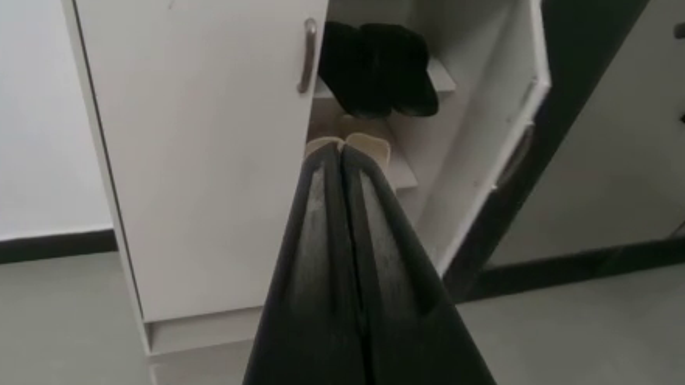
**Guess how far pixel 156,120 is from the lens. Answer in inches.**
17.3

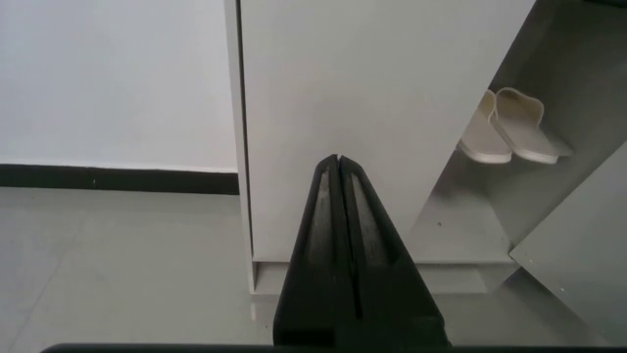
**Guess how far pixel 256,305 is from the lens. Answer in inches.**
19.9

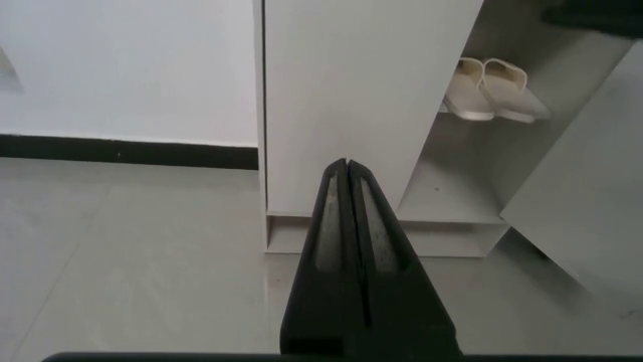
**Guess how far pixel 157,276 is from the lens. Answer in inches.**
21.0

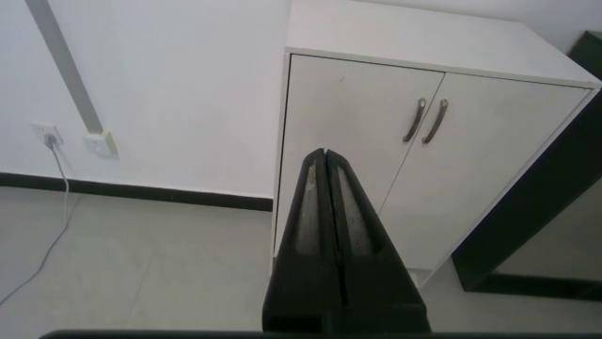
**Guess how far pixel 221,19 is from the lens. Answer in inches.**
22.3

